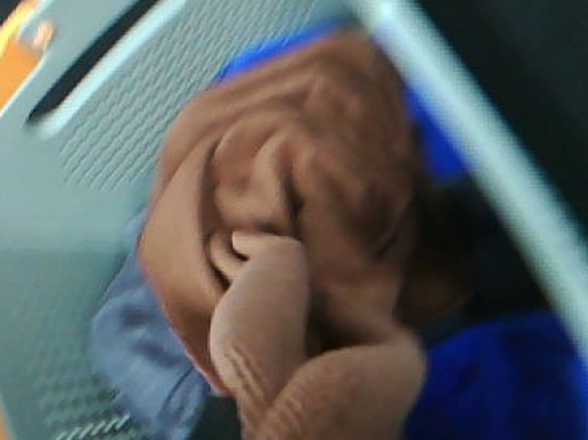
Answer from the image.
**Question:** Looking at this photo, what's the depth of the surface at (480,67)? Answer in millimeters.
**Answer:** About 437 mm

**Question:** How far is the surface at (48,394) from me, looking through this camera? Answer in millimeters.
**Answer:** About 396 mm

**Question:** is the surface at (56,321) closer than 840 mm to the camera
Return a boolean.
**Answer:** True

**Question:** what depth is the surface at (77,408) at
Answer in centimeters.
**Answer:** About 40.5 cm

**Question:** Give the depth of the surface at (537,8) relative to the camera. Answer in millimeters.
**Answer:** About 431 mm

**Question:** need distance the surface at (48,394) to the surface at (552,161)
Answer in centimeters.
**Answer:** About 28.6 cm

